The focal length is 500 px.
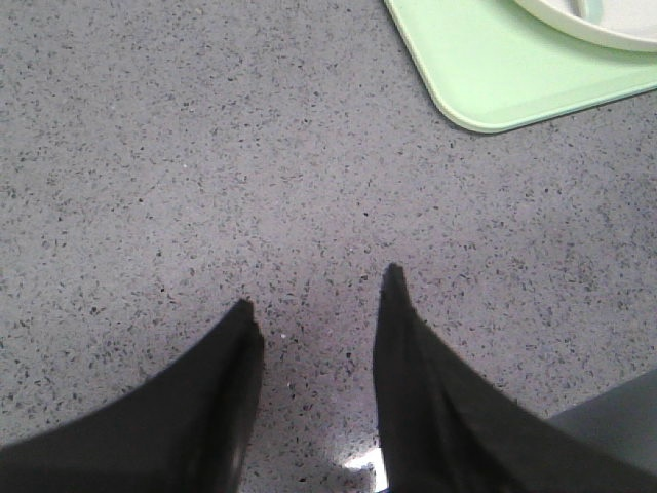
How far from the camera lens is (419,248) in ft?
0.92

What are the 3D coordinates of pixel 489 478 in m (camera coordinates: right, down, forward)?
(0.020, 0.032, 0.064)

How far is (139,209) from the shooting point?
0.28 meters

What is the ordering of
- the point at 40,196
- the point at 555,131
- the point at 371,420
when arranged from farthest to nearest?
the point at 555,131 → the point at 40,196 → the point at 371,420

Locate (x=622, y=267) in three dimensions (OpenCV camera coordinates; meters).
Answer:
(0.166, 0.025, 0.287)

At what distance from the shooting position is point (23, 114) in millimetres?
290

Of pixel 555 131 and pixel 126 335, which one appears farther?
pixel 555 131

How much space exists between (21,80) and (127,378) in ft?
0.62

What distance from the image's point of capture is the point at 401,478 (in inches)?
3.83

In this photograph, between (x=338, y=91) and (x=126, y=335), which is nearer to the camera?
(x=126, y=335)

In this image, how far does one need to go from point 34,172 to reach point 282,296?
0.499ft

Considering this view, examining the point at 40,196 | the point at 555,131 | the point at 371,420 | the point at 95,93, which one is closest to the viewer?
the point at 371,420

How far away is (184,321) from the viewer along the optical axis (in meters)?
0.25

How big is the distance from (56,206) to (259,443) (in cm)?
16.2

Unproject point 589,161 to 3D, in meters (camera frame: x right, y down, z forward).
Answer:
(0.161, -0.038, 0.313)

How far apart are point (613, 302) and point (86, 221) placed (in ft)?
0.94

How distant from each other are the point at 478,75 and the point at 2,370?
1.026 ft

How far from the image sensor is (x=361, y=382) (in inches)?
9.90

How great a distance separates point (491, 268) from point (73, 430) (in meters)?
0.25

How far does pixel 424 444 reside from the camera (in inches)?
3.33

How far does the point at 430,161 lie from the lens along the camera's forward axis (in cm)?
30.4

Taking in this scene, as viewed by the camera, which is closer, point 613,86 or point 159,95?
point 159,95

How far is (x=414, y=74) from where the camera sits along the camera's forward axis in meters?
0.33
